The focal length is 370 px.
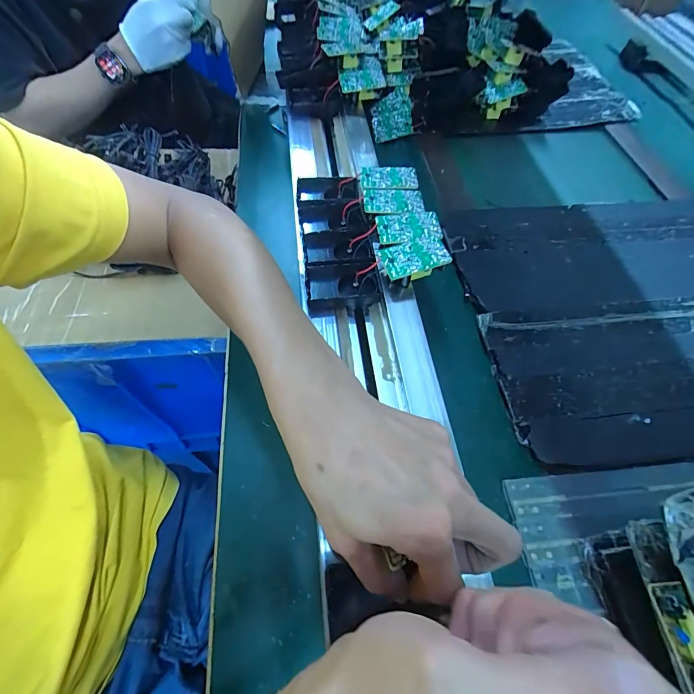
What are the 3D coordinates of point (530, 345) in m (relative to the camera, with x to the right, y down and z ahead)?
(0.197, -0.001, 0.396)

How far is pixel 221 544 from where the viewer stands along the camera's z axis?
30.4 cm

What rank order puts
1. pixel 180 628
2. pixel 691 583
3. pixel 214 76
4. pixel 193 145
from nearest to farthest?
pixel 691 583 < pixel 180 628 < pixel 193 145 < pixel 214 76

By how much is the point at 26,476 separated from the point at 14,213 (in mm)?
204

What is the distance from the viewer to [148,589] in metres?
0.358

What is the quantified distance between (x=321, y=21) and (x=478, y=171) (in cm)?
33.6

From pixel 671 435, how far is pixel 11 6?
1.039 meters

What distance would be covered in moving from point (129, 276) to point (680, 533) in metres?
0.561

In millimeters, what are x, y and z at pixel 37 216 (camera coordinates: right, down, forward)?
(-190, -81, 227)

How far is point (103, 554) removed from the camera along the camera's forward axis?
0.334 meters

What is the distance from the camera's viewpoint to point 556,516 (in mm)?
314

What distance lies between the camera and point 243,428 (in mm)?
353

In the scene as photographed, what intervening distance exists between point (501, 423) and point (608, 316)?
19.6 cm

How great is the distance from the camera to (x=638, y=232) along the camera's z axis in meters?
0.500

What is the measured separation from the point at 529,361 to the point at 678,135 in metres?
0.639

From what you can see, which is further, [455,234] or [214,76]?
[214,76]

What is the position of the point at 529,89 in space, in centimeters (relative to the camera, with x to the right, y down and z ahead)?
(30.3, -42.7, 61.1)

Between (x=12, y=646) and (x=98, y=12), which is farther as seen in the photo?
(x=98, y=12)

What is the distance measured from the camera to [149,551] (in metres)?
0.377

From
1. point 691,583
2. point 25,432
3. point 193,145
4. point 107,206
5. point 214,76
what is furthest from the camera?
point 214,76

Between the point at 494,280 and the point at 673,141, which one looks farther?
the point at 673,141

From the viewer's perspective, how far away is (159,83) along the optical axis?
0.720 meters

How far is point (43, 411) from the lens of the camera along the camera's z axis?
0.948 feet
